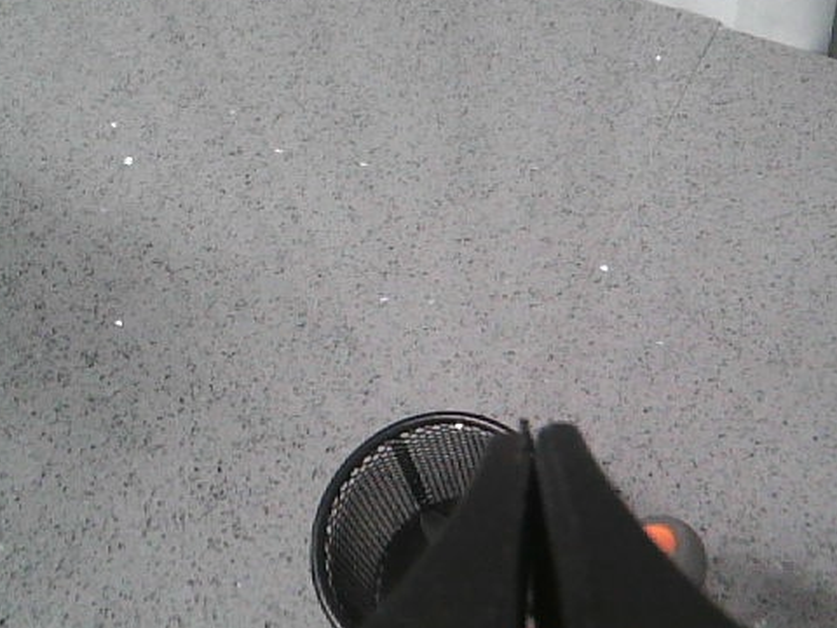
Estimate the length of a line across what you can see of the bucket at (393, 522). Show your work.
Real span ≈ 7.6 cm
Opposite edges: (316, 591), (457, 412)
Apparent span = √((457 − 316)² + (591 − 412)²) = 228 px
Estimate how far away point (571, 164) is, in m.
0.51
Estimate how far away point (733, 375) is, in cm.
42.9
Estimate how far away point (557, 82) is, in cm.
54.0
